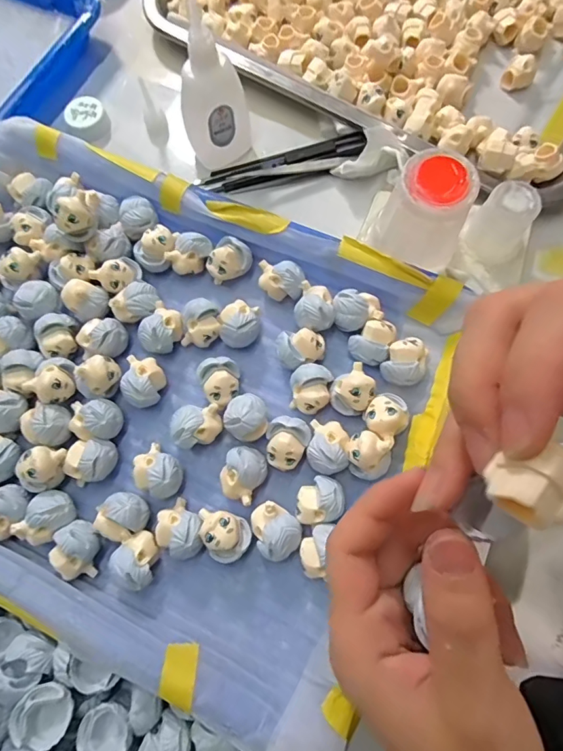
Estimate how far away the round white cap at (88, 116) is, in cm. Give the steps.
Edge pixels: (63, 116), (108, 116)
Real size ≈ 3.3 cm
Size in pixels = 108 - 63 = 45 px
Focal length ≈ 440 px
Distance from the camera = focal length · real size / size in pixels = 440 · 3.3 / 45 = 32.3 cm
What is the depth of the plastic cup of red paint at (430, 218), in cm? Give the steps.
Edge pixels: (452, 153), (402, 262)
Real size ≈ 6.7 cm
Size in pixels = √((452 - 402)² + (262 - 153)²) = 120 px
Distance from the camera = focal length · real size / size in pixels = 440 · 6.7 / 120 = 24.6 cm
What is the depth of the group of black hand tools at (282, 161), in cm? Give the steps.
Edge pixels: (198, 186), (366, 138)
Real size ≈ 12.1 cm
Size in pixels = √((366 - 198)² + (186 - 138)²) = 175 px
Distance from the camera = focal length · real size / size in pixels = 440 · 12.1 / 175 = 30.4 cm
